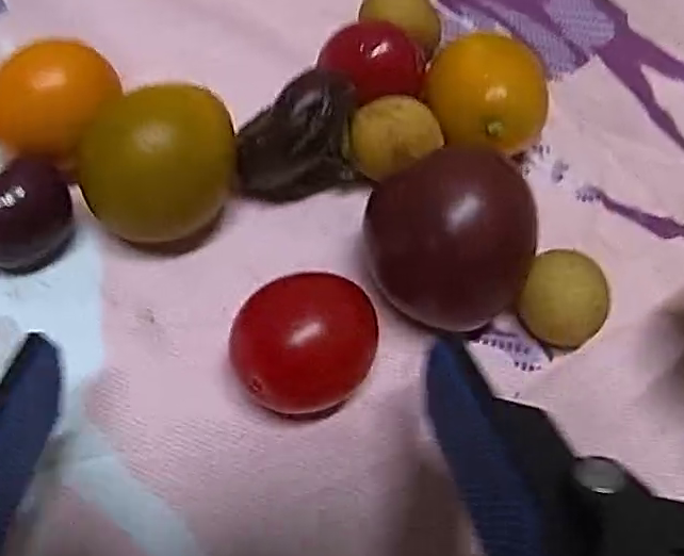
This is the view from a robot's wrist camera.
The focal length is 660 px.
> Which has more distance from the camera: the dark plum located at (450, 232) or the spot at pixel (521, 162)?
The spot at pixel (521, 162).
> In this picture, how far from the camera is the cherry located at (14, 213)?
14.0 cm.
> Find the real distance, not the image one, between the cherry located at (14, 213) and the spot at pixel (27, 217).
0.3 cm.
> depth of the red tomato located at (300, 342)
12.5 cm.
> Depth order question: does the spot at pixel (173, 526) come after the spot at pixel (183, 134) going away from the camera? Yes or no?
No.
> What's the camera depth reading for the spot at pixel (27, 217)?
14.1 cm.
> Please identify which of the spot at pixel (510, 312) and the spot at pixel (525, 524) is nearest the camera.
The spot at pixel (525, 524).
